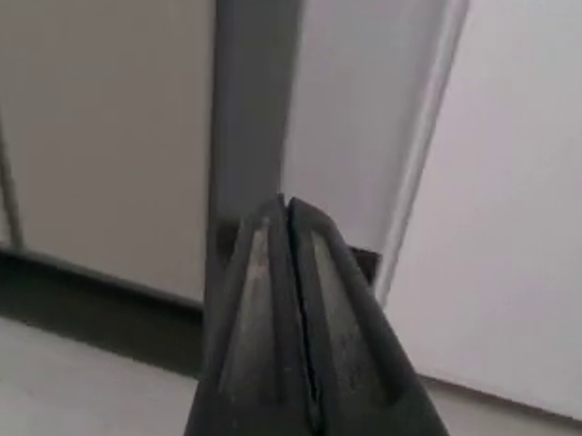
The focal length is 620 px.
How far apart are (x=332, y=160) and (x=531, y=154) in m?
0.312

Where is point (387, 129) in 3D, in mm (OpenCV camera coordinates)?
(99, -92, 666)

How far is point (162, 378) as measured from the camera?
618mm

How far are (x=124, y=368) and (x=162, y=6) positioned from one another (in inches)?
14.71

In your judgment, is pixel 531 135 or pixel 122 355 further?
pixel 122 355

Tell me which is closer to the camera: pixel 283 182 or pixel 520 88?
pixel 520 88

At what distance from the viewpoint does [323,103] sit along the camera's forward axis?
0.668 metres

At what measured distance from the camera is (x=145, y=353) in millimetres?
635

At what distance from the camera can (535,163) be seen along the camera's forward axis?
41.1 cm

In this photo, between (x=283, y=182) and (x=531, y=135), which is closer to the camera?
(x=531, y=135)

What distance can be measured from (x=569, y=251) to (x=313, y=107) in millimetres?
318

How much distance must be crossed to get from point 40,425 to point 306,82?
1.425 ft

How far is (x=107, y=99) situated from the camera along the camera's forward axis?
1.526ft

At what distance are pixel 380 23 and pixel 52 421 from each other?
0.494m

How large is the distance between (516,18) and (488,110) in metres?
0.057

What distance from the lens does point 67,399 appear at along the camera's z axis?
59.4cm

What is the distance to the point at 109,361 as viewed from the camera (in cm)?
62.7

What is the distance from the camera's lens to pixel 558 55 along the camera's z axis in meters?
0.372

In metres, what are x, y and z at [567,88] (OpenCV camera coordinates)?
(0.161, -0.076, 0.381)

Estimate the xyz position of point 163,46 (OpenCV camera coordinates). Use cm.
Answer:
(-8.9, -11.9, 42.9)

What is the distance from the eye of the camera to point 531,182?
41.9 centimetres
